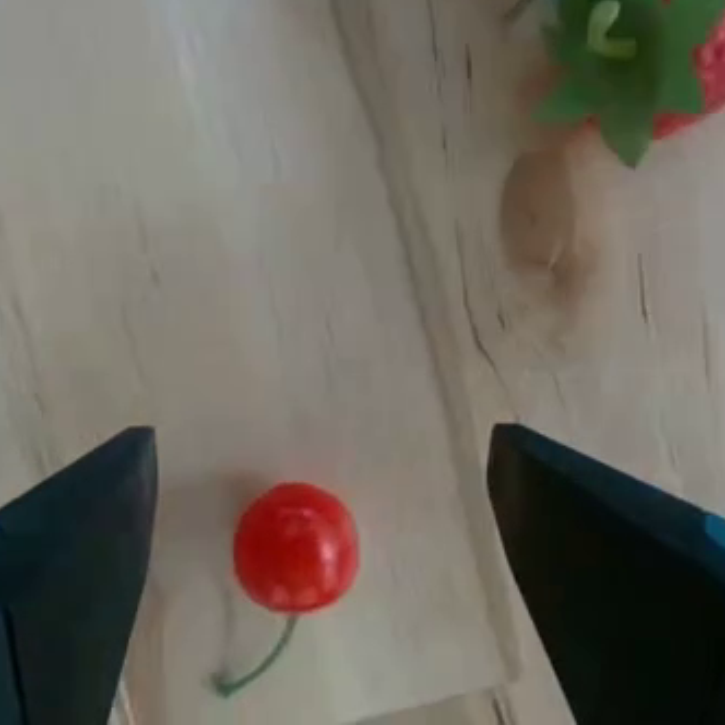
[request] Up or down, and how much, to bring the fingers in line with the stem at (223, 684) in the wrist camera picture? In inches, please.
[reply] Moving 2.8 in down aligns it.
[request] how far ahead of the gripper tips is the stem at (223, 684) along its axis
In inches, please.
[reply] Close to 0.9 in.
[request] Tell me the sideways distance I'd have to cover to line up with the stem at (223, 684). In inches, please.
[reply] 0.8 in to the left to line up with the stem at (223, 684).
